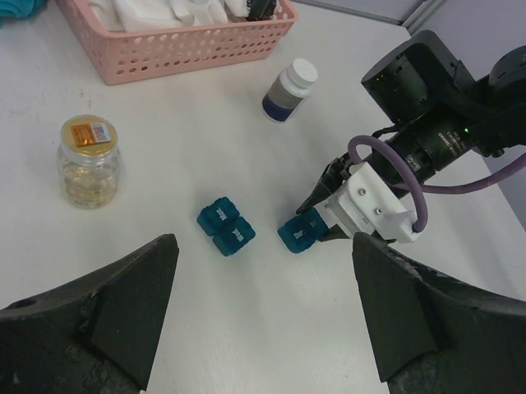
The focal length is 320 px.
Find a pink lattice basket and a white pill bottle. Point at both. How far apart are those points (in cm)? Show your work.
Pink lattice basket: at (181, 49), depth ≈ 39.0 cm
White pill bottle: at (289, 90), depth ≈ 42.4 cm
Gap across the image ≈ 14.1 cm
Depth gap = 42.4 - 39.0 = 3.4 cm
Distance = √(gap across the image² + depth gap²) = √(14.1² + 3.4²) = 14.5 cm
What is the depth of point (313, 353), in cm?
35.7
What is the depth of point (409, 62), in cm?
27.7
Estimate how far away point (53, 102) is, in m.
0.341
